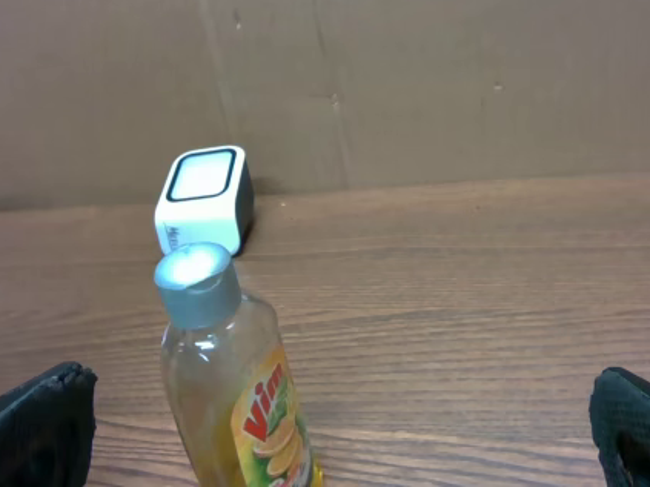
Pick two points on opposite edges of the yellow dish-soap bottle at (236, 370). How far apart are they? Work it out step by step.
Real span ≈ 5.4 cm
Edge pixels: (166, 391), (285, 356)
Span in pixels = √((285 − 166)² + (391 − 356)²) = 124 px
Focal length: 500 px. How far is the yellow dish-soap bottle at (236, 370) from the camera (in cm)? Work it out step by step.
Depth = focal length × real span ÷ span in pixels = 500 × 5.4 ÷ 124 = 21.8 cm
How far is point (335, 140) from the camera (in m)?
0.635
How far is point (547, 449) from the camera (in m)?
0.280
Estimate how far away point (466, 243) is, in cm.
49.2
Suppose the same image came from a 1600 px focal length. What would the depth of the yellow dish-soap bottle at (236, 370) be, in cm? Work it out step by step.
Depth = focal length × real span ÷ span in pixels = 1600 × 5.4 ÷ 124 = 69.7 cm
